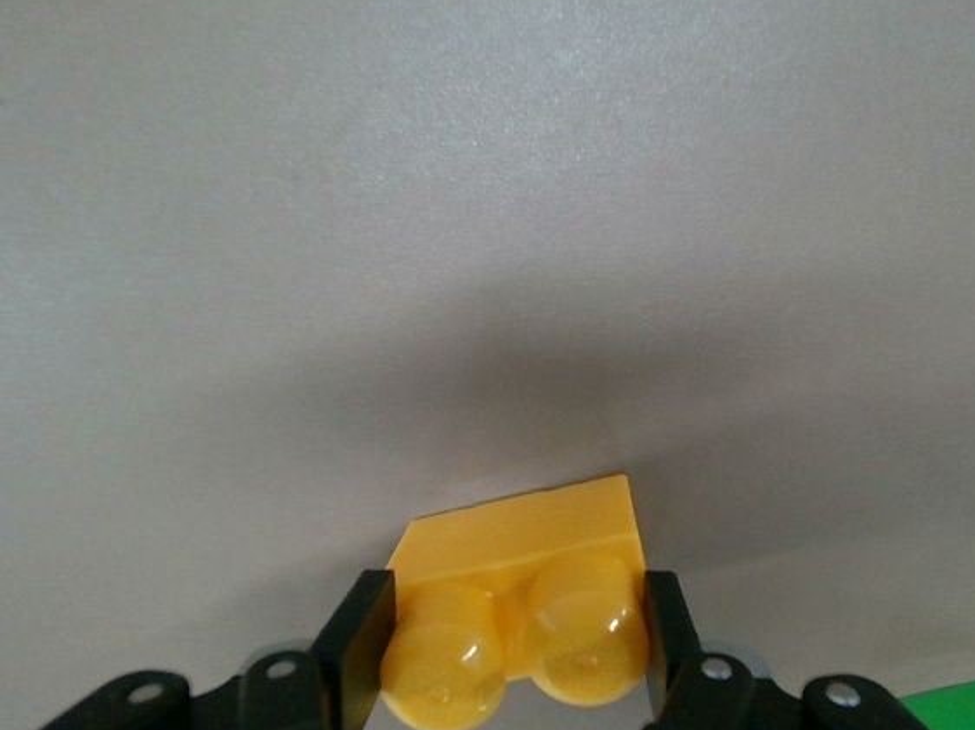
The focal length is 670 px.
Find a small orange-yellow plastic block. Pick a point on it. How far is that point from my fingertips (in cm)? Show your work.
Where the fingertips would meet: pixel (518, 603), depth ≈ 16.4 cm
Small orange-yellow plastic block: pixel (523, 585), depth ≈ 14.9 cm
Forward = object depth − fingertip depth = 14.9 − 16.4 = -1.5 cm
Right of the fingertips ≈ 0.2 cm
Down from the fingertips ≈ -1.0 cm
Total distance = √(forward² + right² + down²) = √((-1.5)² + 0.2² + (-1.0)²) = 1.8 cm
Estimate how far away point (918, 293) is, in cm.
17.5
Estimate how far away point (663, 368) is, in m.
0.18
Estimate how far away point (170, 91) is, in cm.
16.4
